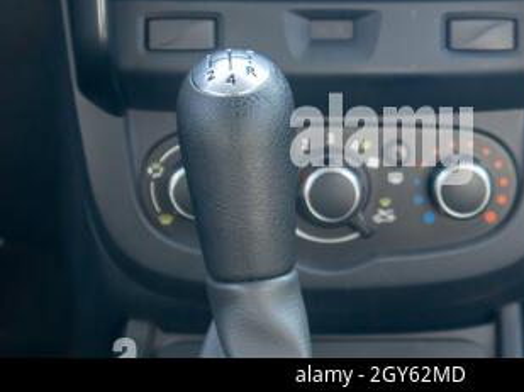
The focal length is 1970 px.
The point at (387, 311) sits 1.27 m from the camera.
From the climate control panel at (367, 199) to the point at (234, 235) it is 0.20 m.
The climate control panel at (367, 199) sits 1.24 m from the camera.
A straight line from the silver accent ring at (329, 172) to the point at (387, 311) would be 0.10 m long.
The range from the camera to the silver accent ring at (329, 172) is 1.23 m.
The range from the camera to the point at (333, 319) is 1.28 m.
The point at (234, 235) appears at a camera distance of 1.06 m.
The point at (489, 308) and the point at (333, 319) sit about 0.10 m from each other.
